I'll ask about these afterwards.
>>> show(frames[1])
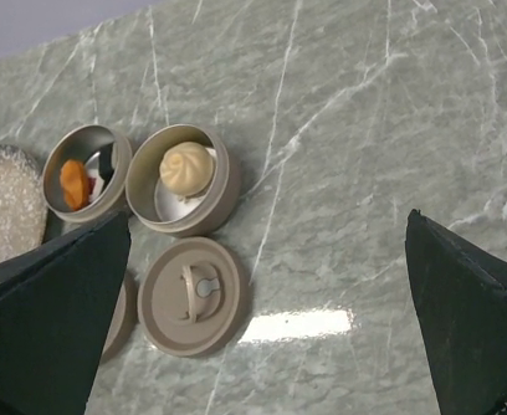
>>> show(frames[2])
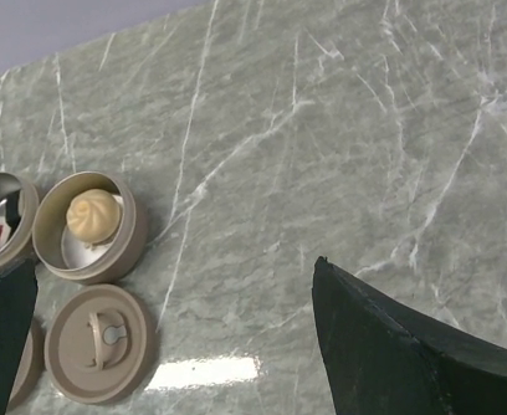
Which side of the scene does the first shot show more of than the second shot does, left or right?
Left.
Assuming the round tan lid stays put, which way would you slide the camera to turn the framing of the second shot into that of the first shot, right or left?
Left.
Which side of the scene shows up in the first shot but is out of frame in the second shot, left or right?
Left.
